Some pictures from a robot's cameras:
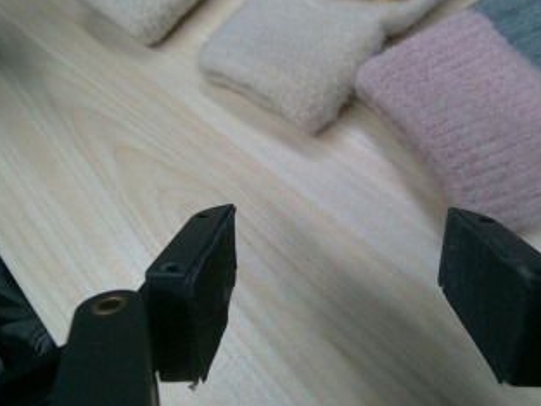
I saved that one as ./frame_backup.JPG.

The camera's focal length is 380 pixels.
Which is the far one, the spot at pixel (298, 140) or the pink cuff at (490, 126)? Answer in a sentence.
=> Measured from the camera, the farther of the spot at pixel (298, 140) and the pink cuff at (490, 126) is the spot at pixel (298, 140).
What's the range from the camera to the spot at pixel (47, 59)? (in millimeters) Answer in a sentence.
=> The spot at pixel (47, 59) is at a depth of 229 mm.
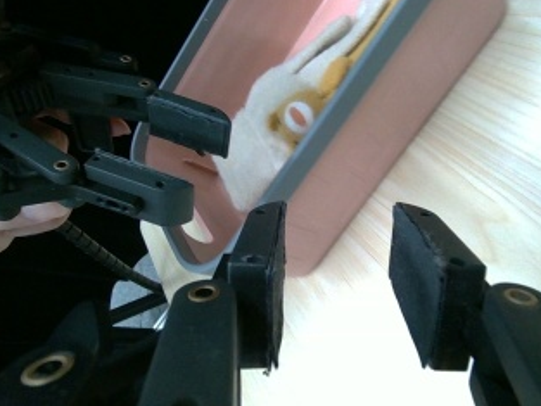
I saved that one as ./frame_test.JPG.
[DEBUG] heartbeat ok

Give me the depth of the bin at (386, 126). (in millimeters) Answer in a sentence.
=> The distance from the camera to the bin at (386, 126) is 220 mm.
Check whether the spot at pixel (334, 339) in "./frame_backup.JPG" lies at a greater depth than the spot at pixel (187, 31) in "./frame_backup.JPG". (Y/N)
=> N
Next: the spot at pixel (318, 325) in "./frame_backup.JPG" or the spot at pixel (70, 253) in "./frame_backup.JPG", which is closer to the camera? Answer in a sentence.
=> Of the spot at pixel (318, 325) in "./frame_backup.JPG" and the spot at pixel (70, 253) in "./frame_backup.JPG", the one in front from the camera's view is the spot at pixel (318, 325) in "./frame_backup.JPG".
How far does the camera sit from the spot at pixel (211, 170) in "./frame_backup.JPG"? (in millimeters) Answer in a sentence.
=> The camera depth at the spot at pixel (211, 170) in "./frame_backup.JPG" is 163 mm.
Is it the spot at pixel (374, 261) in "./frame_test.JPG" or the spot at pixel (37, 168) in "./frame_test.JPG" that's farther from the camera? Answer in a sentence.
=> Of the spot at pixel (374, 261) in "./frame_test.JPG" and the spot at pixel (37, 168) in "./frame_test.JPG", the more remote from the camera is the spot at pixel (374, 261) in "./frame_test.JPG".
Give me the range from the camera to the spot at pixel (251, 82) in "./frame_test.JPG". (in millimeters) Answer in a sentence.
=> Measured from the camera, the spot at pixel (251, 82) in "./frame_test.JPG" is 367 mm away.
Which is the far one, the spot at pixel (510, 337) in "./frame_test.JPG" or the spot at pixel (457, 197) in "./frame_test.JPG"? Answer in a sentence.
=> Looking at the spot at pixel (510, 337) in "./frame_test.JPG" and the spot at pixel (457, 197) in "./frame_test.JPG", the one further back is the spot at pixel (457, 197) in "./frame_test.JPG".
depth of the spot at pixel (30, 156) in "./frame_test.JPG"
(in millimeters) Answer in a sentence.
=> The distance between the camera and the spot at pixel (30, 156) in "./frame_test.JPG" comes out to 144 mm.
